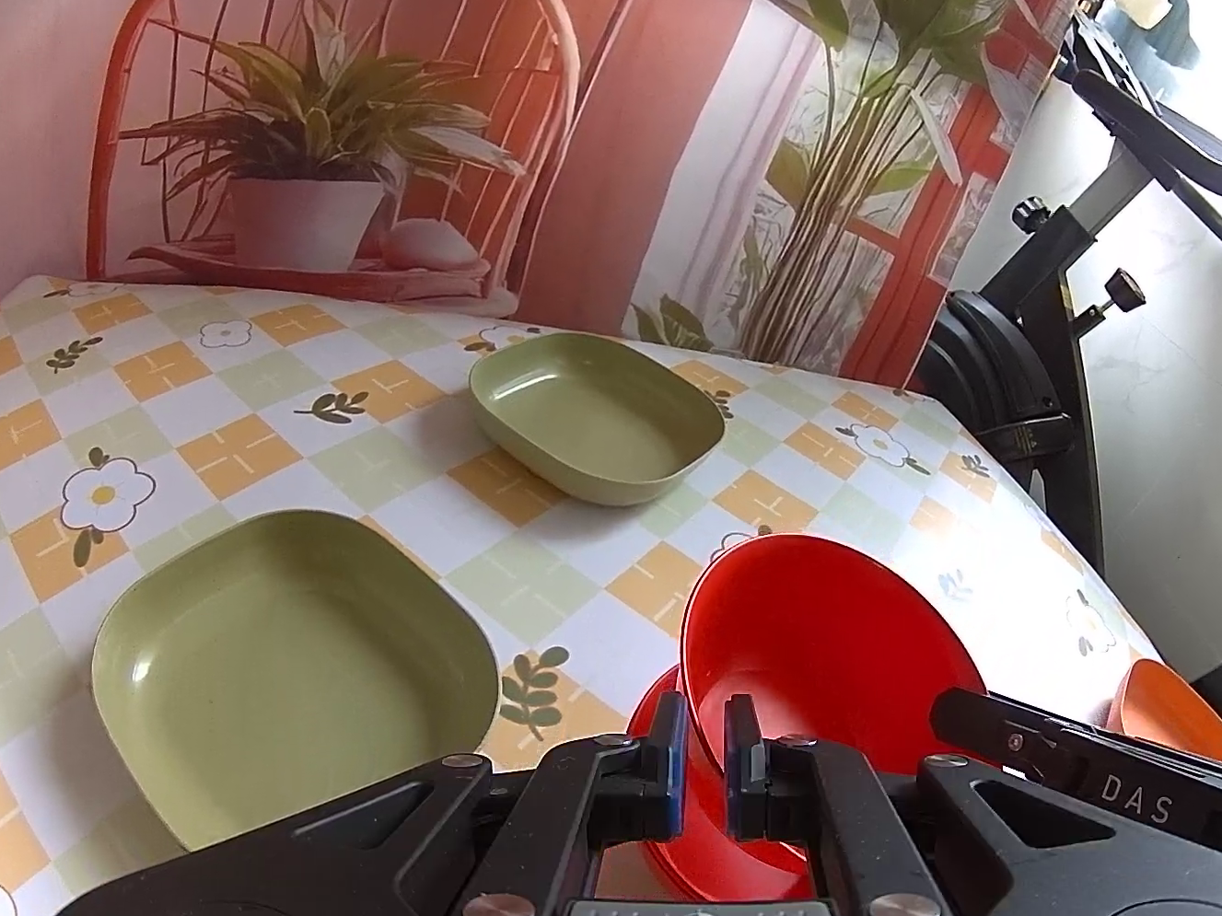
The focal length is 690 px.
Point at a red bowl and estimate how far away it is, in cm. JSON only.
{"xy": [839, 652], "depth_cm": 22.2}
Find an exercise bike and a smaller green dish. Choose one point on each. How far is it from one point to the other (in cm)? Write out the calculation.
Exercise bike: pixel (1002, 353), depth: about 81.9 cm
Smaller green dish: pixel (593, 414), depth: about 43.7 cm
Offset in the image plane: about 49.4 cm
Depth offset = 81.9 - 43.7 = 38.2 cm
Distance = sqrt(offset in the image plane^2 + depth offset^2) = sqrt(49.4^2 + 38.2^2) = 62.4 cm
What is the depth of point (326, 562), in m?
0.264
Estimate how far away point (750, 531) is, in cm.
41.4
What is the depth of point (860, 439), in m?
0.554
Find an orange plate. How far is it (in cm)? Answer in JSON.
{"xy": [1156, 705], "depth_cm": 42.2}
